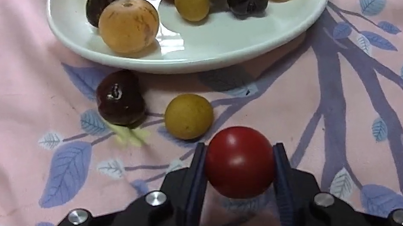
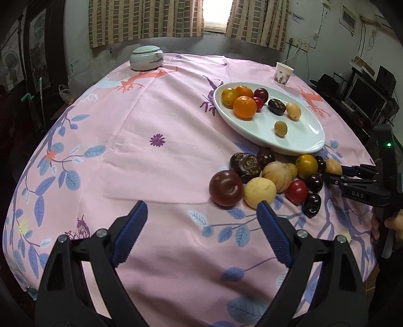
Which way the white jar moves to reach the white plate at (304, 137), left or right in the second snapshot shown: right.
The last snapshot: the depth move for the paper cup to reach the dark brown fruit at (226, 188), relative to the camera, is closer
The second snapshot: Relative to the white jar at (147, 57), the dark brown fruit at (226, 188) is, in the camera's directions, 0.22 m to the right, 0.40 m down and 0.29 m back.
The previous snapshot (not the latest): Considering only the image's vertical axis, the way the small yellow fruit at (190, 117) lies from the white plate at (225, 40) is down.
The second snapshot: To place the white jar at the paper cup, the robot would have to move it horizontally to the right in the image.
